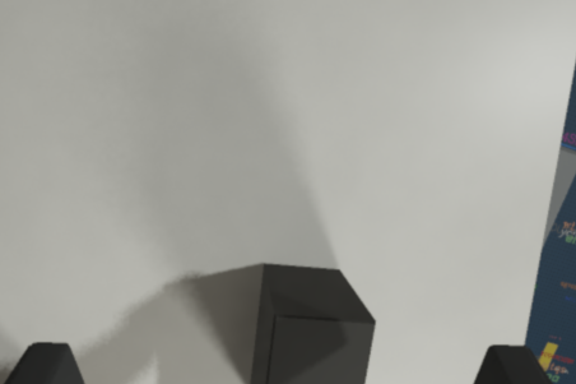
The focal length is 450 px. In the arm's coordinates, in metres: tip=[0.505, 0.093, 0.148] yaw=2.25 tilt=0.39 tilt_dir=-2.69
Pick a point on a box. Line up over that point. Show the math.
Box: pixel (307, 370)
Spot straight below the gripper: (258, 256)
Gap right in the picture ≈ 0.014 m
Gap up in the picture ≈ -0.026 m
Picture right, in the arm's axes = (cos(yaw), sin(yaw)) = (cos(2.25), sin(2.25)) = (-0.628, 0.778)
Picture up, in the arm's axes = (-sin(yaw), cos(yaw)) = (-0.778, -0.628)
Move = gap right × picture right + gap up × picture up = 0.014 × (-0.628, 0.778) + (-0.026) × (-0.778, -0.628) = (0.011, 0.027) m
New position = tip + move = (0.505, 0.093) + (0.011, 0.027) = (0.516, 0.120) m
Length of the move = √(0.011² + 0.027²) = 0.029 m
Lined up already (within 0.02 m)? 0.029 ≥ 0.02, so no
